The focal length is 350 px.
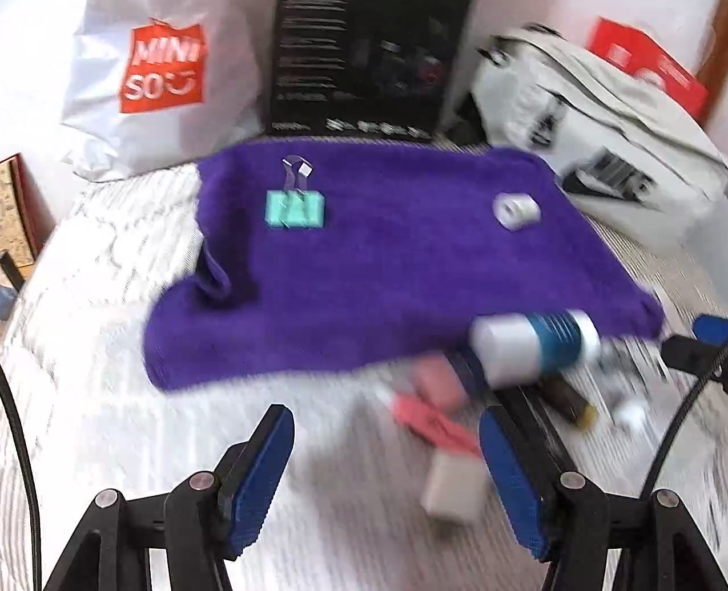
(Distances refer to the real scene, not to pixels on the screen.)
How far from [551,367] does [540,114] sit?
30.0cm

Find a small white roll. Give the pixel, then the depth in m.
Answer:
(517,210), 0.292 m

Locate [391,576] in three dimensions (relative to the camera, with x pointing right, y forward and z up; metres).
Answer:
(0.010, 0.122, -0.128)

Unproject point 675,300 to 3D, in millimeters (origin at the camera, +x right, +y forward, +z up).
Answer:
(372, 297, 3)

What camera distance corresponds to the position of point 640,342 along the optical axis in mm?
241

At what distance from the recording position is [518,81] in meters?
0.321

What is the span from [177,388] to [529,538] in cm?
18.2

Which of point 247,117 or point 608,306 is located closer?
point 608,306

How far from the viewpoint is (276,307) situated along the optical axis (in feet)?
0.709

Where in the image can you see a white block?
(455,487)

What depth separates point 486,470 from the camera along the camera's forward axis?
5.34 inches

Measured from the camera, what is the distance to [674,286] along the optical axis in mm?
315

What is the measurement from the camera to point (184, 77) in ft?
0.785

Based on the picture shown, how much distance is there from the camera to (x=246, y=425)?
16.9 cm

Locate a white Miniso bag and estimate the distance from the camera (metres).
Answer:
(159, 68), 0.223 metres

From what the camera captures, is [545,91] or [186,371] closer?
[186,371]

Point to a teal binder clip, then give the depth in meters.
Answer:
(296, 209), 0.265 meters

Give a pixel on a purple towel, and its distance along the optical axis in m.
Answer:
(393, 267), 0.251 m

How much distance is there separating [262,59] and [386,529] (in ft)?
1.420

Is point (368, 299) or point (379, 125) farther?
point (379, 125)

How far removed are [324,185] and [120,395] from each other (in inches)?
9.44

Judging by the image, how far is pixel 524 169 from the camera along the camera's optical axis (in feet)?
1.121
